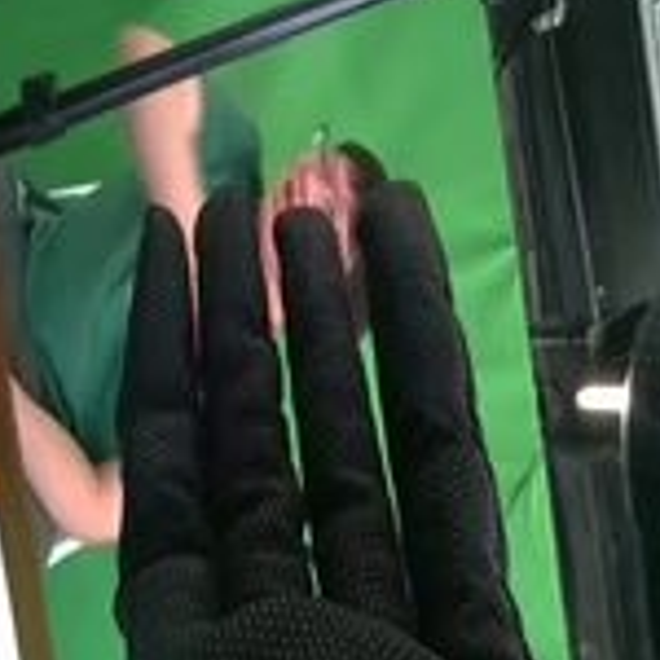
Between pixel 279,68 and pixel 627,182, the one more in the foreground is pixel 279,68.
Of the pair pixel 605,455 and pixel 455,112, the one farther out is pixel 605,455.
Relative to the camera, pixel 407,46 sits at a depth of 5 ft.
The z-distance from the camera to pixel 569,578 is 9 ft.
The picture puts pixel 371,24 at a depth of 5 ft.
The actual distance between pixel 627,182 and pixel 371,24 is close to 4 ft.
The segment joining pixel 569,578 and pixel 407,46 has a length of 7 ft.
